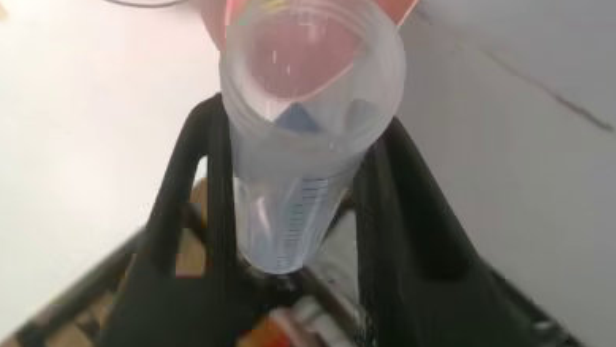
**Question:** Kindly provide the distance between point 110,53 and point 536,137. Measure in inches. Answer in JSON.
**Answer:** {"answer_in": 14.4}

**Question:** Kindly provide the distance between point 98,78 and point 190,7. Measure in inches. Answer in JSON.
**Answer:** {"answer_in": 2.6}

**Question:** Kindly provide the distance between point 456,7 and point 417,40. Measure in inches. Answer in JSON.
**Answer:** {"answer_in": 2.9}

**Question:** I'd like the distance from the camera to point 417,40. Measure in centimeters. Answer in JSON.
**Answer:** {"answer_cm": 50.1}

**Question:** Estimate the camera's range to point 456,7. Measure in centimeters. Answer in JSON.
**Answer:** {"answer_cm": 42.9}

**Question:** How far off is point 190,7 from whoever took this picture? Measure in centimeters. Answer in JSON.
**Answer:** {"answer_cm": 28.7}

